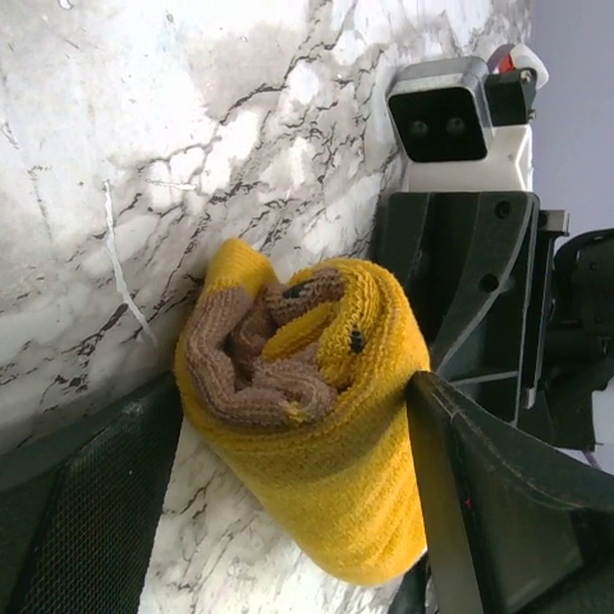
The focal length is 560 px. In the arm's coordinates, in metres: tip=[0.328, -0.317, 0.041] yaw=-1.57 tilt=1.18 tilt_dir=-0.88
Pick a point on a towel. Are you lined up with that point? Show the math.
Towel: at (301, 352)
Where the gripper would land, going straight down: (203, 365)
Offset right in the picture: about -0.004 m
Offset up in the picture: about 0.010 m
Picture right, in the arm's axes = (cos(yaw), sin(yaw)) = (cos(-1.57), sin(-1.57)) = (0.001, -1.000)
Picture up, in the arm's axes = (-sin(yaw), cos(yaw)) = (1.000, 0.001)
Move = offset right * picture right + offset up * picture up = -0.004 * (0.001, -1.000) + 0.010 * (1.000, 0.001) = (0.010, 0.004) m
Goal = tip + move = (0.328, -0.317) + (0.010, 0.004) = (0.338, -0.313) m
Distance to move = sqrt(0.010^2 + 0.004^2) = 0.011 m
Lined up (within 0.02 m)? 0.011 < 0.02, so yes
